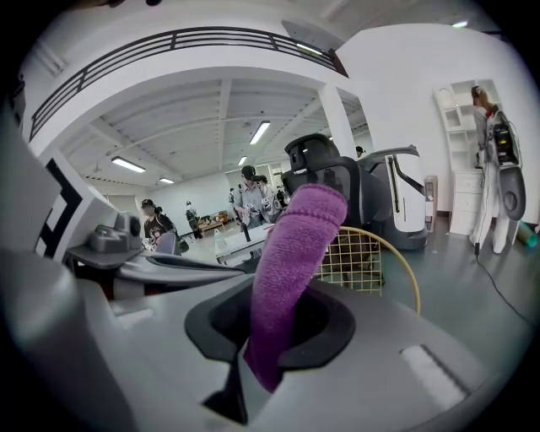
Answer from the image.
Camera-to-cloth at (x=290, y=261) range in millimetres? Just the number.
Answer: 69
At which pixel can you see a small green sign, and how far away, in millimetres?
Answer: no small green sign visible
